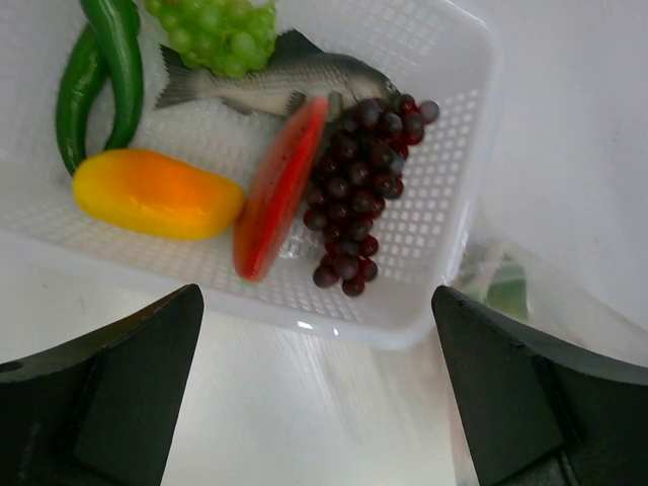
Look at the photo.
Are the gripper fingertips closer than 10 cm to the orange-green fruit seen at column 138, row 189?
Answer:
No
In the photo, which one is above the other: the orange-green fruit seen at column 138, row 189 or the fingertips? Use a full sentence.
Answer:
The orange-green fruit seen at column 138, row 189 appears above the fingertips in the photo.
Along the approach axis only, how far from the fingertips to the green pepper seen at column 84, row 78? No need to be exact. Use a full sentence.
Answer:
Depth-wise, along the approach, the green pepper seen at column 84, row 78 lies in front of the fingers by 20 cm.
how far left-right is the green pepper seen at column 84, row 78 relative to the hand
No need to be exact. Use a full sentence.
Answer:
The left/right gap between the gripper fingers and the green pepper seen at column 84, row 78 measures 18 cm left.
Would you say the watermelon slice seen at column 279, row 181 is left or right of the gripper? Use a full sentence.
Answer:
For alignment with the watermelon slice seen at column 279, row 181, the direction of travel is left.
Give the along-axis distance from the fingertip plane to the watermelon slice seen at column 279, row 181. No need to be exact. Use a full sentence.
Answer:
In the gripper's forward direction, the gap from the tips to the watermelon slice seen at column 279, row 181 measures 15 cm.
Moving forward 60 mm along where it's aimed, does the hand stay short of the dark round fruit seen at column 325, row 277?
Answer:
Yes
